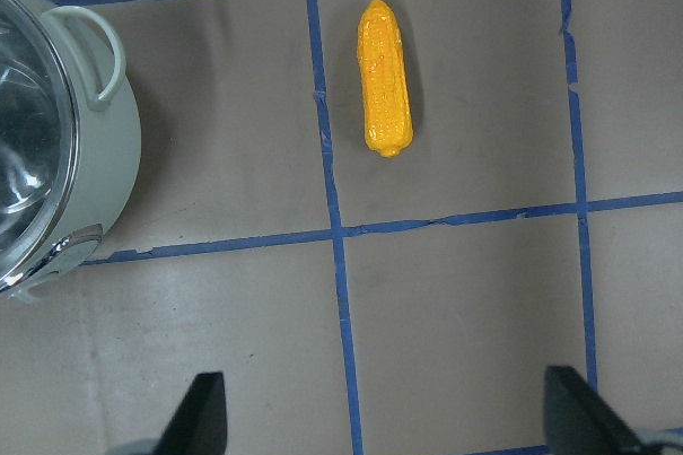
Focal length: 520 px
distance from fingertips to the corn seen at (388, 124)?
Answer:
About 32 centimetres
